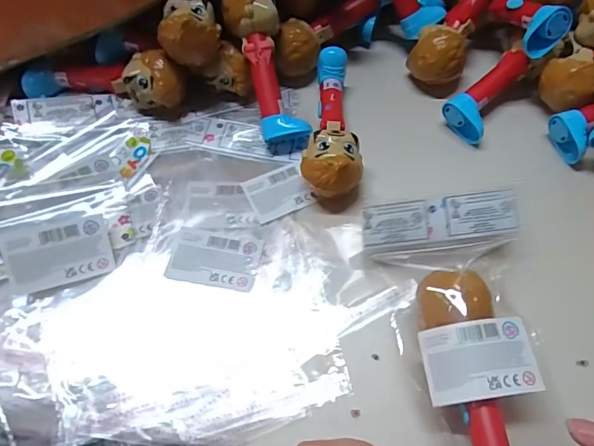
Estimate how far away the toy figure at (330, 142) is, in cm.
34.3
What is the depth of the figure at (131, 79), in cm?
35.8
